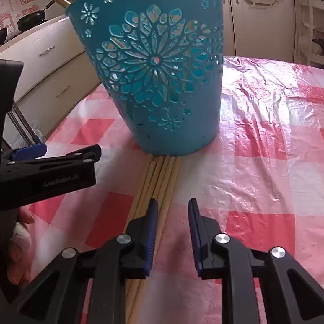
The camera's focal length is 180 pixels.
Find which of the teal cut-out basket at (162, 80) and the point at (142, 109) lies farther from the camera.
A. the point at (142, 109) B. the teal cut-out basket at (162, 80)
A

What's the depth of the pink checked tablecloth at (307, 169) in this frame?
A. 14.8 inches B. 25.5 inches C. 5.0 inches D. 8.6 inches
C

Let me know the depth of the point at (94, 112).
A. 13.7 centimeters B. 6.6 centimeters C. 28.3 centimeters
C

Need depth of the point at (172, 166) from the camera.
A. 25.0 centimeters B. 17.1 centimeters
B

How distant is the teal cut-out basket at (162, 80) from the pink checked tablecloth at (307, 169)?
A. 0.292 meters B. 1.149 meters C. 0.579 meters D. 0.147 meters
D

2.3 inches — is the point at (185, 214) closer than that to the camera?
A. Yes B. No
B

